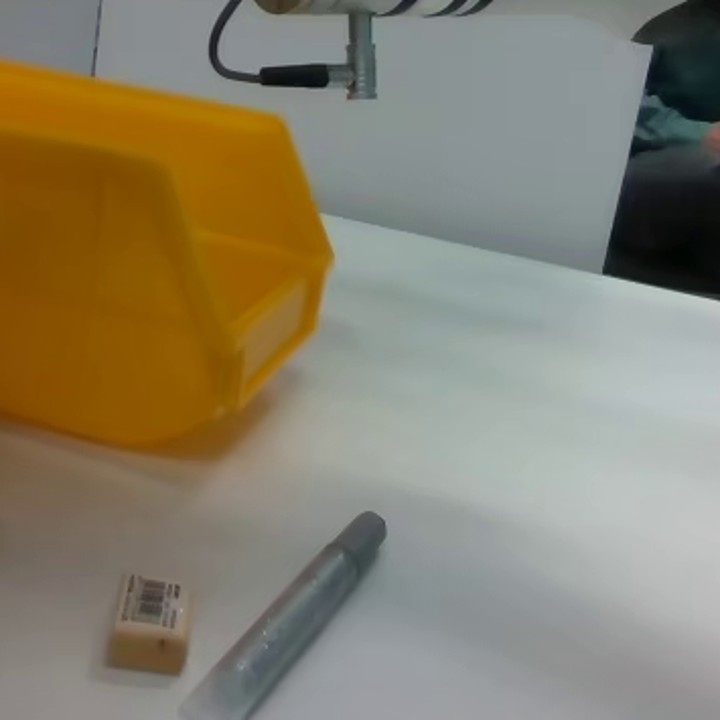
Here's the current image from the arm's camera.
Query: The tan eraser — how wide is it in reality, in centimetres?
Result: The tan eraser is approximately 2.0cm in width.
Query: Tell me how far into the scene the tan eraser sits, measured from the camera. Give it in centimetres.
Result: Judging by eye, the tan eraser is 35.9cm from the camera.
